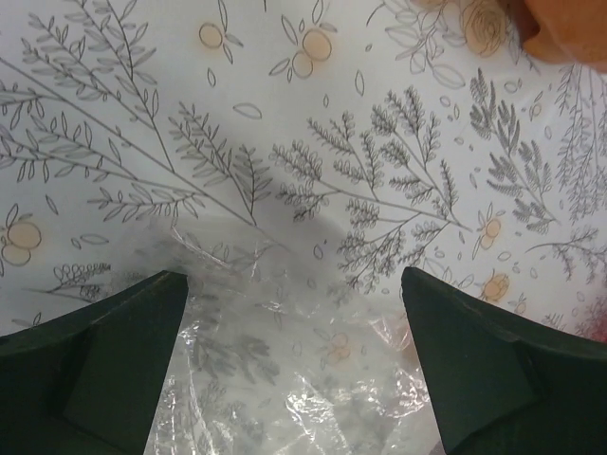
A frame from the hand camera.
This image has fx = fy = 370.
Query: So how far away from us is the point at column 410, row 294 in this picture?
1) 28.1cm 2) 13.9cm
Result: 2) 13.9cm
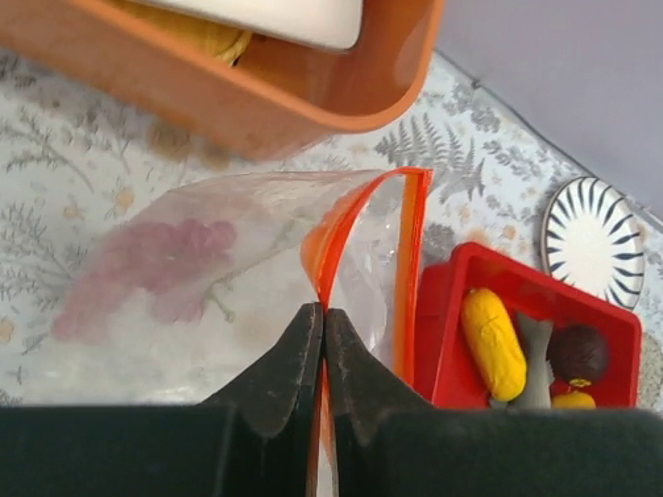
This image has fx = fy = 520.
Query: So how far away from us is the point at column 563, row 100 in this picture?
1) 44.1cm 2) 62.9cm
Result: 2) 62.9cm
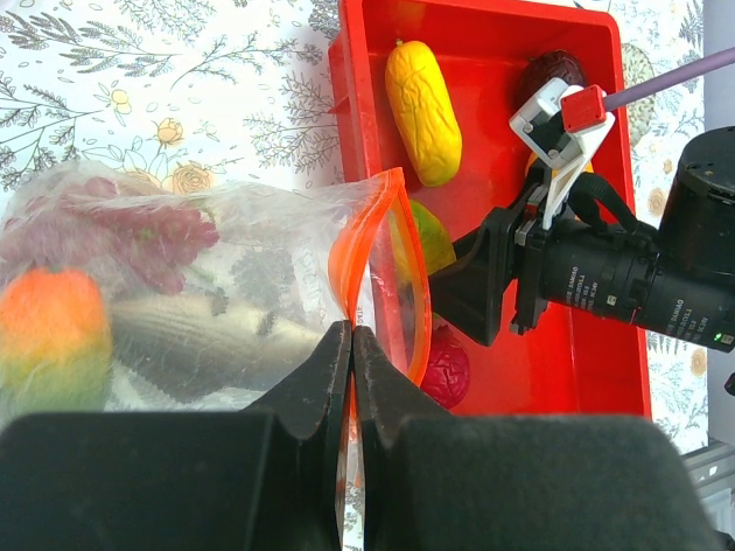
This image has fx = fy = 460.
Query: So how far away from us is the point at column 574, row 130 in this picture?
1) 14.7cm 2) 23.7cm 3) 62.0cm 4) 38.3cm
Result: 2) 23.7cm
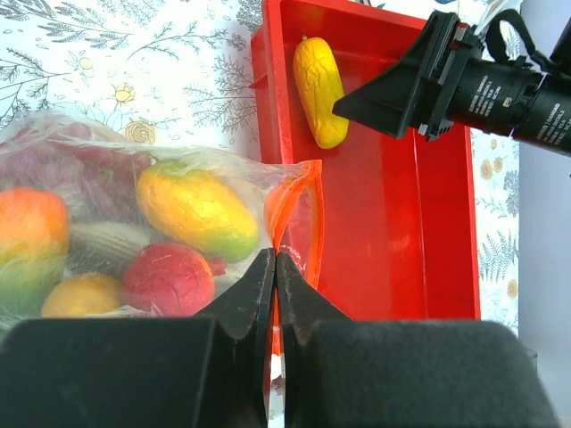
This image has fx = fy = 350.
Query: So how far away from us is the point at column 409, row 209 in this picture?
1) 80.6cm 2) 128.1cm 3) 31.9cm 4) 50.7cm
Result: 4) 50.7cm
